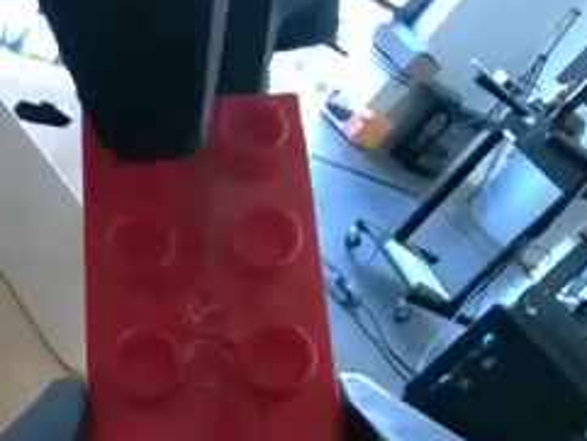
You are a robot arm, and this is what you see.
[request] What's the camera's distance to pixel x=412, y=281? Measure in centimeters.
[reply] About 392.4 cm.
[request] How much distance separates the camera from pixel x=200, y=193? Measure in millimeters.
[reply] I'd say 105 mm.
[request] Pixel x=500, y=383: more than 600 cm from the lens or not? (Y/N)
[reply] N.
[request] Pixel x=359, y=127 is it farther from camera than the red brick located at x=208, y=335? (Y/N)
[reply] Y.
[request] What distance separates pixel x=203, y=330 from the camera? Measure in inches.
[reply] That's 3.9 in.
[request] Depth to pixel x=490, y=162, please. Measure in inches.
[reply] Approximately 180.8 in.
